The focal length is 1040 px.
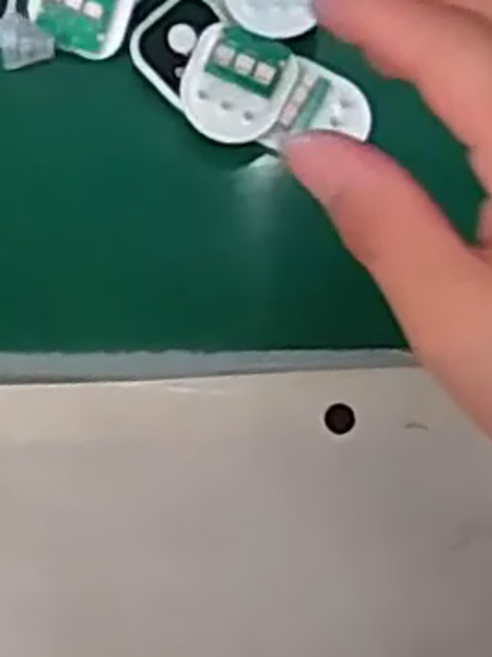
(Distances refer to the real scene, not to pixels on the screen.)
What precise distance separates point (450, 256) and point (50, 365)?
9.86 inches

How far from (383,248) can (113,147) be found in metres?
0.286

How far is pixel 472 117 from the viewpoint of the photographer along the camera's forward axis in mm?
240

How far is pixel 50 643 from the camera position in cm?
41.5

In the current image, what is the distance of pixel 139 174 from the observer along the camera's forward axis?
518 mm

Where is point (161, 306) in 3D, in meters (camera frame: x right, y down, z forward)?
(-0.042, -0.010, 0.515)

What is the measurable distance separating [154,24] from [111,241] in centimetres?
10.4

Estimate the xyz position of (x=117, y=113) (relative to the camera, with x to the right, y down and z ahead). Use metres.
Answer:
(-0.063, -0.103, 0.519)

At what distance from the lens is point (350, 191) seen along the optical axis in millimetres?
264

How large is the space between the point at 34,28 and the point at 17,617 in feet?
0.925

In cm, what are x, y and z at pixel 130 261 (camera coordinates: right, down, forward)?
(-5.7, -3.2, 51.7)

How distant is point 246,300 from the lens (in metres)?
0.512

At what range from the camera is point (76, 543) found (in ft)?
1.386

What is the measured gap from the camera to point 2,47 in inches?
20.12

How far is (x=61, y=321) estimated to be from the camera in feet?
1.681

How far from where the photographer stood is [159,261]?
51.7 cm
